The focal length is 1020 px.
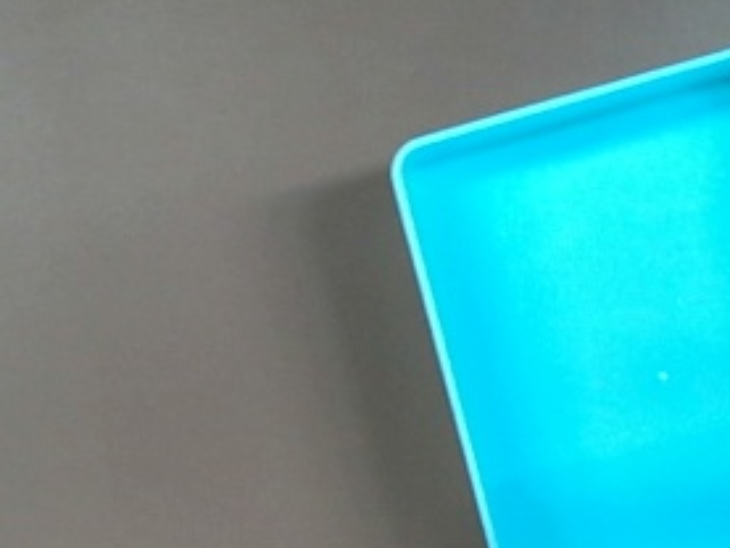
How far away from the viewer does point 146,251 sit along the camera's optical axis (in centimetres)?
55.5

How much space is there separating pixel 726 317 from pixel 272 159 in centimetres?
26.1

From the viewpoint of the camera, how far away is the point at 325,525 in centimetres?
57.0

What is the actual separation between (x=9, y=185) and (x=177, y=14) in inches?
4.99

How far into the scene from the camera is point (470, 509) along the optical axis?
572 millimetres

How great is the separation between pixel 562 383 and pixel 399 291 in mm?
104

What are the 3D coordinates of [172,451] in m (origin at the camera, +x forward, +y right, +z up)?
(0.564, -0.108, -0.100)

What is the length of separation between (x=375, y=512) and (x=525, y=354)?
123 mm

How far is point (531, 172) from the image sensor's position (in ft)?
1.826

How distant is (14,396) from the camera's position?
0.559 meters

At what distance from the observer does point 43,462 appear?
56.2 centimetres

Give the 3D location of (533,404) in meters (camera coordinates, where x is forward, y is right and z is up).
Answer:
(0.566, 0.093, -0.073)

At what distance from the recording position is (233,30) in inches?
21.55

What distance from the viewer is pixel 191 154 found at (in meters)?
0.552

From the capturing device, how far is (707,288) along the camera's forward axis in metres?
0.564

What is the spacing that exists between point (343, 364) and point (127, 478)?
0.454ft

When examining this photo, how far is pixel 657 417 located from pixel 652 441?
0.045ft

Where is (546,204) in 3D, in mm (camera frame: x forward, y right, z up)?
(558, 97, 36)
